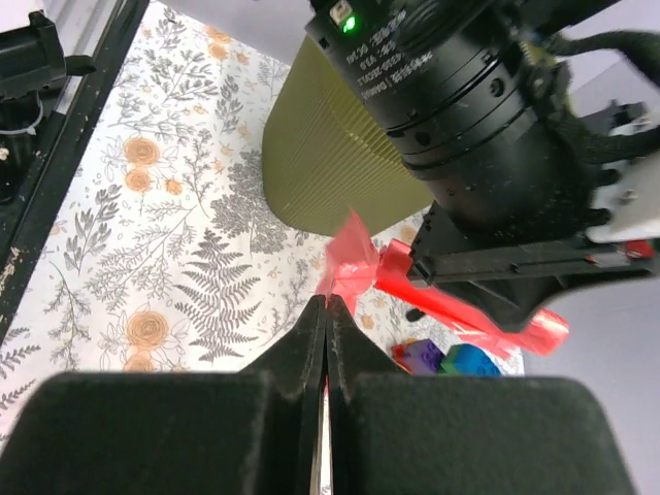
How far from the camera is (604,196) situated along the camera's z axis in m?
0.141

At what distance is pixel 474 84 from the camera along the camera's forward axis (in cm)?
13.0

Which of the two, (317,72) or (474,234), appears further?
(317,72)

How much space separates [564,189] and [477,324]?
0.417 feet

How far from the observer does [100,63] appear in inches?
19.78

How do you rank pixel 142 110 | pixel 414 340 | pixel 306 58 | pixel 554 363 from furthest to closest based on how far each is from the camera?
pixel 554 363, pixel 414 340, pixel 142 110, pixel 306 58

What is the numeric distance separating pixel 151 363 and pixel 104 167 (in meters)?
0.227

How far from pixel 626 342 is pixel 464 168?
58.3cm

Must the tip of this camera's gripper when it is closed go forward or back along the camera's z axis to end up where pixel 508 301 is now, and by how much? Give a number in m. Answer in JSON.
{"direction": "forward", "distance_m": 0.063}

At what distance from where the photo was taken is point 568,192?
0.491 ft

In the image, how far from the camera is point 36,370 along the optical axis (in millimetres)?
360

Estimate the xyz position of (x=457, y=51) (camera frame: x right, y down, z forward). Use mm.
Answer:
(39, -62, 124)

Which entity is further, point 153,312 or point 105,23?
point 105,23

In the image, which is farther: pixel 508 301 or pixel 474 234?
pixel 508 301

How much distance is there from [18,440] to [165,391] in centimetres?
1.1

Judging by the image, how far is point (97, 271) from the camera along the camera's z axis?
41.4 centimetres

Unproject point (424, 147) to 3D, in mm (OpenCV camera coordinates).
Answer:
(34, -38, 148)

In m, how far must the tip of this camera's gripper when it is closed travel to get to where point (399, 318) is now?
0.454

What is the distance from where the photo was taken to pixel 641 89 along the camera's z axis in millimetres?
631

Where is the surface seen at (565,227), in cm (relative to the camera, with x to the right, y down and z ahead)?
(8.3, -0.9, 14.2)

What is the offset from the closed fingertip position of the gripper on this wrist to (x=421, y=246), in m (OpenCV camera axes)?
(0.044, -0.022, 0.042)

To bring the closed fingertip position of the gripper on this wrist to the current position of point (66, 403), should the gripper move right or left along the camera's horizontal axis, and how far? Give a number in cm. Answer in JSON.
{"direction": "left", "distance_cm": 2.0}

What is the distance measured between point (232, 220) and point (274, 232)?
0.189ft

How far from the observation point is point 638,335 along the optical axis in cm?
55.8

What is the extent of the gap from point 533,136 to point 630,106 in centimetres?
5.7

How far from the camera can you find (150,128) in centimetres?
50.1

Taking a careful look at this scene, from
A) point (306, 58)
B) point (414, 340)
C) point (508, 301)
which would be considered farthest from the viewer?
point (414, 340)
